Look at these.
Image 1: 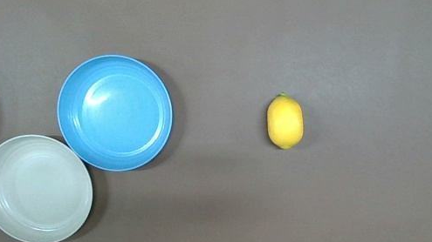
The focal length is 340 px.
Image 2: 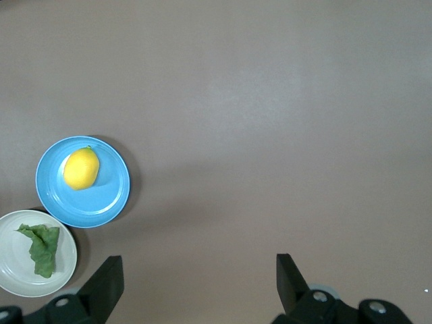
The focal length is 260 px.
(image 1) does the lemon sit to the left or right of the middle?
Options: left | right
right
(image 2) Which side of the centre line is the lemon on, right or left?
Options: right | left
left
